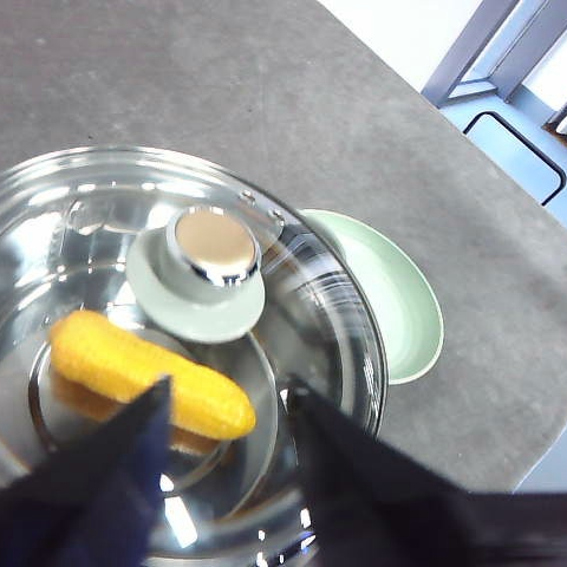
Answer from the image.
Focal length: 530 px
Should the hand be moved left or right to match up with the corn at x=96, y=354?
=> left
Is the lid at x=33, y=251 on the gripper's right or left side?
=> left
Is the gripper going to be short of the corn at x=96, y=354 even after moving 0.2 m in the direction it points?
=> No.
Depth to the lid at x=33, y=251, please. Use meters. Leave out the unit.
=> 0.307
